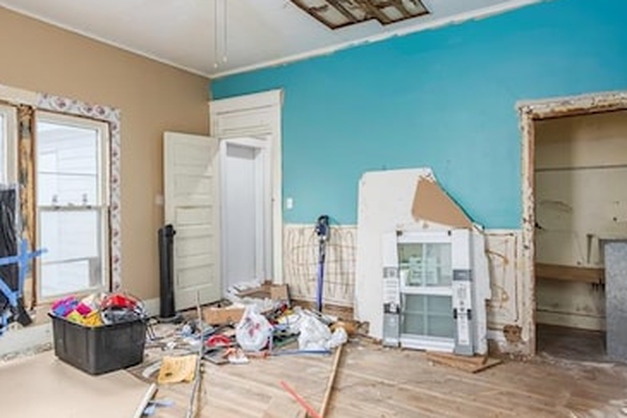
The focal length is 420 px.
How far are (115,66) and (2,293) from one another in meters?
2.48

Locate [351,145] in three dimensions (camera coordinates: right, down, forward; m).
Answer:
(0.36, -0.68, 4.62)

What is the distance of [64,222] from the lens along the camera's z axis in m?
3.80

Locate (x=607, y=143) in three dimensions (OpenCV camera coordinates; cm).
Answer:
(288, -65, 471)

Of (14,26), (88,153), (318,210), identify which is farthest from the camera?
(318,210)

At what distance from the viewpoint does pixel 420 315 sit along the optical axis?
4074mm

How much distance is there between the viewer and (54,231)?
3.70m

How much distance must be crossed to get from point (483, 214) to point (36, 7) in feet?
14.1

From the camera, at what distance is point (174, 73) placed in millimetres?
4927

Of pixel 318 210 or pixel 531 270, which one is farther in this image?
pixel 318 210

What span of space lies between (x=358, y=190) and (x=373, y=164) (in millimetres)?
309

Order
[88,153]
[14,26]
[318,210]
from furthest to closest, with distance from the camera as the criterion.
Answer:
[318,210], [88,153], [14,26]

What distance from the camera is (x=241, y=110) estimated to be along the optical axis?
5242 mm

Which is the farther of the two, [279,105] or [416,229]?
[279,105]

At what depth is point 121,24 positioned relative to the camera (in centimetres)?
378

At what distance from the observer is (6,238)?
324 cm

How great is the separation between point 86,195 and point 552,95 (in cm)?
431

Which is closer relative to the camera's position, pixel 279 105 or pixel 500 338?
pixel 500 338

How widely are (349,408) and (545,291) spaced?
10.4 ft

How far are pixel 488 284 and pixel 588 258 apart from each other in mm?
1453

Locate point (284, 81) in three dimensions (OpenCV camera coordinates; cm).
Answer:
(-38, -149, 498)

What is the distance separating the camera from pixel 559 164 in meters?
4.88

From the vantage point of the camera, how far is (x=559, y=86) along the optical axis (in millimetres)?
3778
